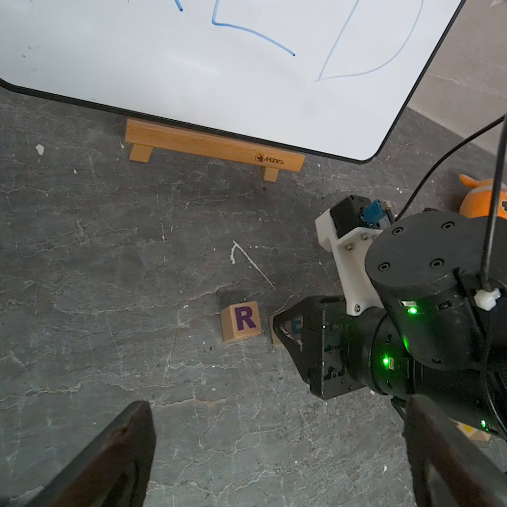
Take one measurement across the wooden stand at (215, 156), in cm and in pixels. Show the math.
Actual size ~ 16.0 cm
Endpoints: (125, 138), (281, 169)
Apparent size = sqrt((281 - 125)**2 + (169 - 138)**2) = 159 px
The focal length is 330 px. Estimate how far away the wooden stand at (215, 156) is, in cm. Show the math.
Distance = focal length * actual size / apparent size = 330 * 16.0 / 159 = 33.2 cm
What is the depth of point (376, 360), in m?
0.229
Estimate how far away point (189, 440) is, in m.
0.281
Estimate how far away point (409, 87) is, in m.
0.395
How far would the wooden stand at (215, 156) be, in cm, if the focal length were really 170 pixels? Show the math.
Distance = focal length * actual size / apparent size = 170 * 16.0 / 159 = 17.1 cm
